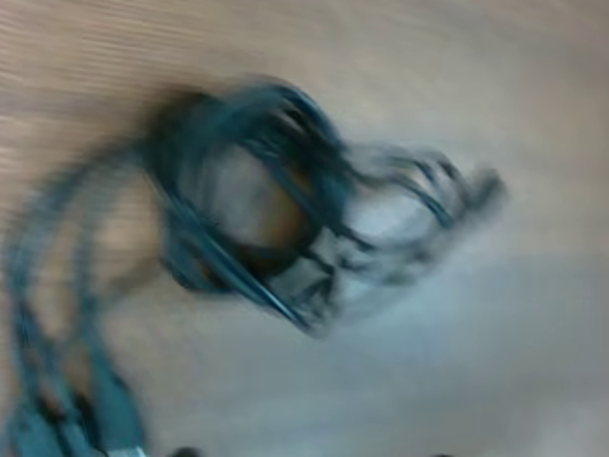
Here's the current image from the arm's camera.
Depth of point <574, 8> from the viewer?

It's roughly 0.326 meters from the lens.

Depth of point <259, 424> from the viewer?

It's roughly 0.246 meters from the lens.

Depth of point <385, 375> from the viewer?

It's roughly 0.279 meters from the lens.

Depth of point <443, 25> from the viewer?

It's roughly 0.279 meters from the lens.

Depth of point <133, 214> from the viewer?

It's roughly 0.213 meters from the lens.

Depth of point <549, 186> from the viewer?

It's roughly 0.329 meters from the lens.

